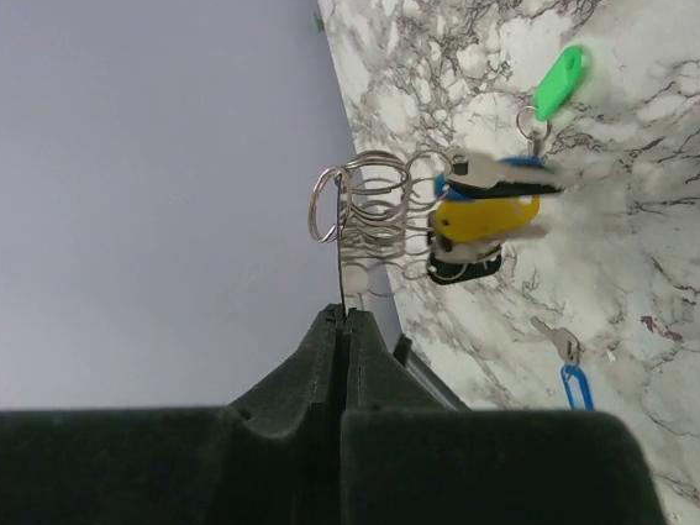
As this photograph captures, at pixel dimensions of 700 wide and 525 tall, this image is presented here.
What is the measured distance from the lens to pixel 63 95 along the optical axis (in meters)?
0.67

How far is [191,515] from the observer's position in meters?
0.03

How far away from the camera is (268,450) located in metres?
0.04

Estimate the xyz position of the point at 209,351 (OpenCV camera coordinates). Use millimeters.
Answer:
(-223, 141, 779)

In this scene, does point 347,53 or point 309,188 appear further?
point 309,188

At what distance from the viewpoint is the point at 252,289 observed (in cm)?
77.5

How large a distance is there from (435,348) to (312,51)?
47.1 centimetres

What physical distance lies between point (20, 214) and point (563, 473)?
0.81 metres

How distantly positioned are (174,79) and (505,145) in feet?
1.79

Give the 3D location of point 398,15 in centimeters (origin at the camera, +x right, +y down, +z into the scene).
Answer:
(4.3, -21.9, 42.3)

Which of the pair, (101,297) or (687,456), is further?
(101,297)

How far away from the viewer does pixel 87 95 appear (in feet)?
2.22

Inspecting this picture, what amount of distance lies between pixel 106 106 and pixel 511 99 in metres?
0.60

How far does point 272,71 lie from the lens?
0.72 meters

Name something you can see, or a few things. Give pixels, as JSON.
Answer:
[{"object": "keyring", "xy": [364, 214]}]

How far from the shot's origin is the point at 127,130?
2.278 ft

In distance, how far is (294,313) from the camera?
796 millimetres

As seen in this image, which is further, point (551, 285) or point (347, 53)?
point (347, 53)
